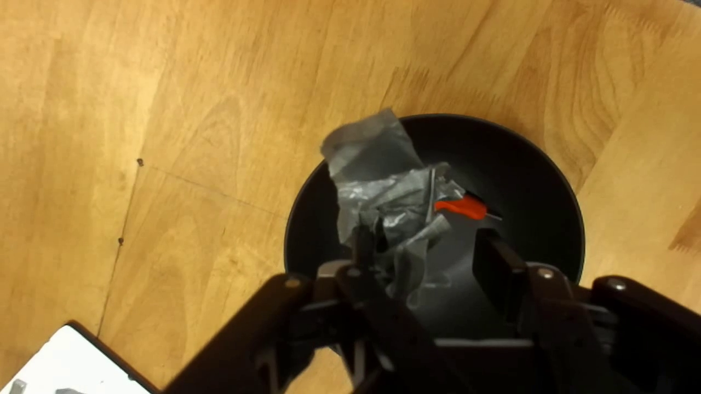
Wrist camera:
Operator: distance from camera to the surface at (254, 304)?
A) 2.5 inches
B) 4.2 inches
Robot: B)
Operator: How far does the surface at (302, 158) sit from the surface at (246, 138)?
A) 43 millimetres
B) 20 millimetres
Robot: A)
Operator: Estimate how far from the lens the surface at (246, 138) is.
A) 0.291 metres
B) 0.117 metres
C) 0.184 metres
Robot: A)
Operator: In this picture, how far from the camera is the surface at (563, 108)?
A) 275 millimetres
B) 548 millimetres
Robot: A)
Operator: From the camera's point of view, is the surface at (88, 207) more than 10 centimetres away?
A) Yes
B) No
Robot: A)
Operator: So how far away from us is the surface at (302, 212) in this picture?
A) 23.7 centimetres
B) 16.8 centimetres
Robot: A)
